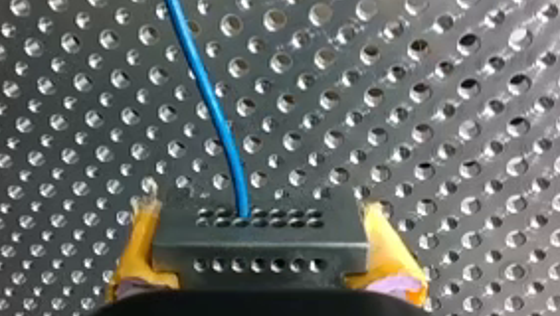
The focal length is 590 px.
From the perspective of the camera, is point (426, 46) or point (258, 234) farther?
point (426, 46)

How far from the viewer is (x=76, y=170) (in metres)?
0.316

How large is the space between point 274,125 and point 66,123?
0.110 meters

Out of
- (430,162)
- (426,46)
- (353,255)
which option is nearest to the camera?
(353,255)

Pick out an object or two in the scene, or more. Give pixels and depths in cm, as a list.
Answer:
- perforated table (469, 42): 25.9 cm

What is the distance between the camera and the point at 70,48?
0.933ft

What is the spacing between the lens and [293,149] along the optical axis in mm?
292

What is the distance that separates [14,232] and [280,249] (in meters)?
0.279

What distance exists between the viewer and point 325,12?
0.261 metres

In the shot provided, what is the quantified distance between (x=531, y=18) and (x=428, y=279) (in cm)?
14.1

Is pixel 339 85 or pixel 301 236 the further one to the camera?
pixel 339 85

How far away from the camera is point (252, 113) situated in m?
0.288

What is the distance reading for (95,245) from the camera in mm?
340

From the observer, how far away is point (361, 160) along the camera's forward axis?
0.290 m

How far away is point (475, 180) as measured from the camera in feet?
0.938

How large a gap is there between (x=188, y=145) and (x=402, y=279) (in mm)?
198

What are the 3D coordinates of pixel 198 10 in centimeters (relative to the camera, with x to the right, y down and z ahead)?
(-3.7, -6.6, 26.6)

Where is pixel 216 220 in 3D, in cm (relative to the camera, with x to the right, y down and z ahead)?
(-1.3, 1.3, 12.1)
